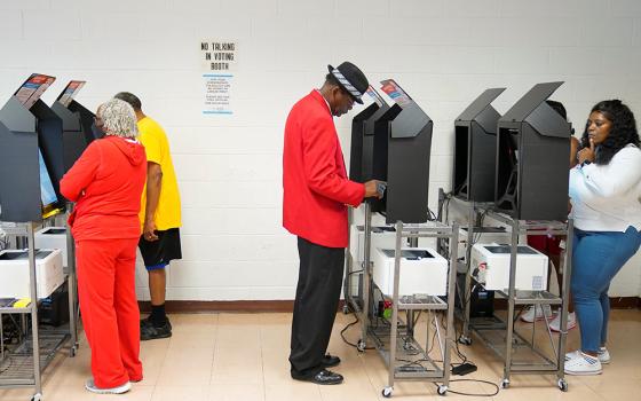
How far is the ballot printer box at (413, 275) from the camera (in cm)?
328.9
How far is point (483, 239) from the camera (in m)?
4.484
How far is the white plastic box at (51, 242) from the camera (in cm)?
369.1
